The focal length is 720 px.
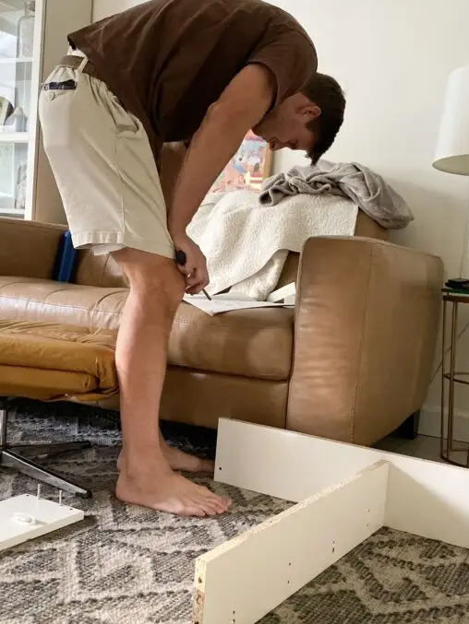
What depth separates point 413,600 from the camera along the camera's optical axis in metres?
1.08

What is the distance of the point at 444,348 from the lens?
87.8 inches

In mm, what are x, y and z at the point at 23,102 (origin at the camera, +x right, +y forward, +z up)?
(-876, 3054, 868)

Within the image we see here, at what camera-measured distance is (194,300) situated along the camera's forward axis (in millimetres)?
1827

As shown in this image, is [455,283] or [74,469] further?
[455,283]

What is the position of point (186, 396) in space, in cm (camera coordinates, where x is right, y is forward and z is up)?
(-12, 172, -20)

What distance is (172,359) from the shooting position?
67.5 inches

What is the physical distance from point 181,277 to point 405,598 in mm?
725

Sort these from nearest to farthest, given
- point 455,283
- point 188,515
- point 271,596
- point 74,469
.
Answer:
point 271,596 → point 188,515 → point 74,469 → point 455,283

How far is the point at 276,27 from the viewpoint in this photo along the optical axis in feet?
4.42

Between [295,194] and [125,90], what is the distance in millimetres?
948

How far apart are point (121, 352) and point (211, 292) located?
0.74 metres

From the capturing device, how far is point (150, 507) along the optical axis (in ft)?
4.53

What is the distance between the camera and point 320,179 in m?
2.23

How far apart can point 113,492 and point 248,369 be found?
406mm

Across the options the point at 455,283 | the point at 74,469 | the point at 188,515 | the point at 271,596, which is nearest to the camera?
the point at 271,596

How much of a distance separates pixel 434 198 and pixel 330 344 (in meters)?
1.03

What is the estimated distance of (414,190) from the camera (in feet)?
7.87

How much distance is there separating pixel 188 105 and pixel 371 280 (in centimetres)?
52

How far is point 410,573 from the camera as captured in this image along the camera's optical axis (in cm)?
118

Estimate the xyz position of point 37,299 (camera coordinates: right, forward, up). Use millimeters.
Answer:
(-540, 1987, 34)

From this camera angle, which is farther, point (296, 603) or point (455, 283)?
point (455, 283)
